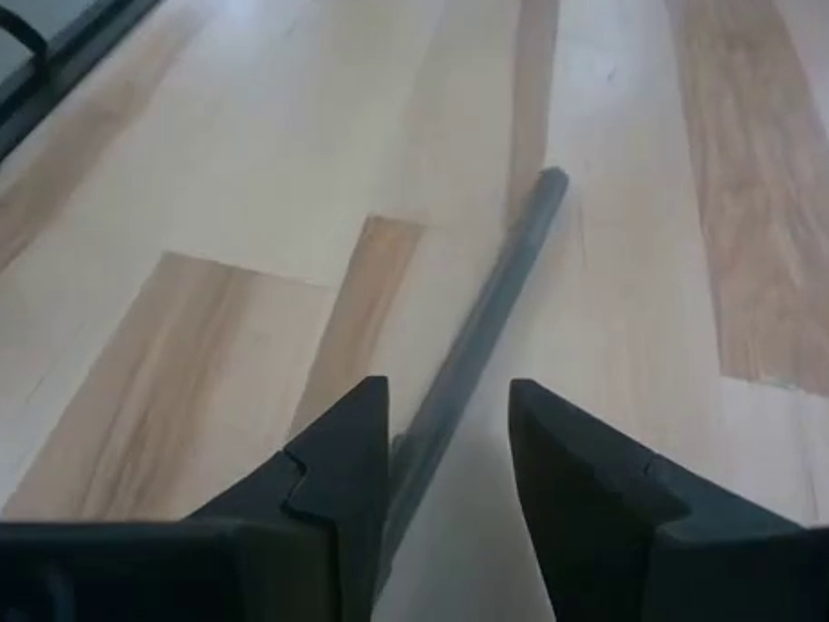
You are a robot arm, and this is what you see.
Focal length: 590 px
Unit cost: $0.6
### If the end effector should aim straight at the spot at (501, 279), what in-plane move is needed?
Right by 15 millimeters and up by 11 millimeters

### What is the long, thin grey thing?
It looks like a straight, slender rod or stick.

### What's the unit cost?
$0.6

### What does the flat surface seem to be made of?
Light and brown wood

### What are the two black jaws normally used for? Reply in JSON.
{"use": "gripping and holding objects"}

